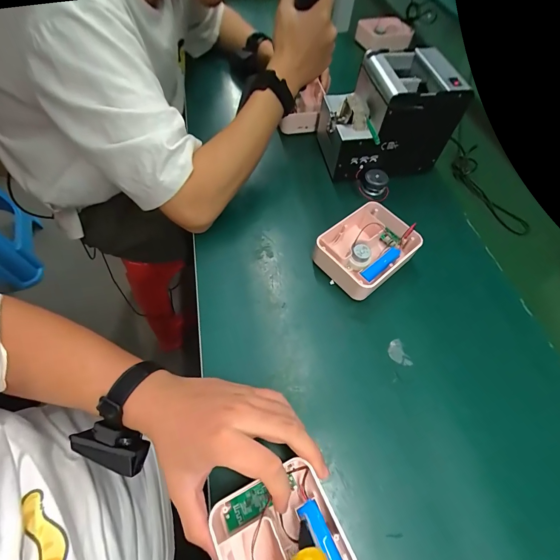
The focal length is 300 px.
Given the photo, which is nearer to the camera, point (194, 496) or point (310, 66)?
point (194, 496)

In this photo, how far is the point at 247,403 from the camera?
286mm

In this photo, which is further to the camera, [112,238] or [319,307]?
[112,238]

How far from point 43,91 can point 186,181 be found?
18.5 centimetres

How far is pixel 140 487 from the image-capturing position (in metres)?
0.374

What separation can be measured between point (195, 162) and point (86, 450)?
0.335m

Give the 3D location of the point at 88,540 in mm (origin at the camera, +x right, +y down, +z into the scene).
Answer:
(-193, 263, 307)

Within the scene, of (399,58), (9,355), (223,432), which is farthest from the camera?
(399,58)

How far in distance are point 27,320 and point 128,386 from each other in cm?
15.0

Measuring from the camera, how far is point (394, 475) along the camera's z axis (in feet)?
1.027

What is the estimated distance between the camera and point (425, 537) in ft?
0.933

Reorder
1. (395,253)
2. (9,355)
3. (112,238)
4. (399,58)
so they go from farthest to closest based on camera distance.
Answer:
(112,238) > (399,58) > (395,253) > (9,355)

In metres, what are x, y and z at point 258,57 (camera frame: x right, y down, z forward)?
(-0.048, -0.483, 0.658)

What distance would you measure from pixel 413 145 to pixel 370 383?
375 millimetres

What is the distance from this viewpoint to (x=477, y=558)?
277 mm

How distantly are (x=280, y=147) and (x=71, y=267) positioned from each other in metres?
1.461

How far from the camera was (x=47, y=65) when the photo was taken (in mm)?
329

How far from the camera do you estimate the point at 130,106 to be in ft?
1.093

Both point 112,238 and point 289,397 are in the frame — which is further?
point 112,238

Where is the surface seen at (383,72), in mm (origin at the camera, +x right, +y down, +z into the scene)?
(146, -292, 429)

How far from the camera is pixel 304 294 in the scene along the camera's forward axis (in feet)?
1.346

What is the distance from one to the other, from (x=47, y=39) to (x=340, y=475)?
0.543 m

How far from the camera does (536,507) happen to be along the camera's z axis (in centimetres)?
29.6
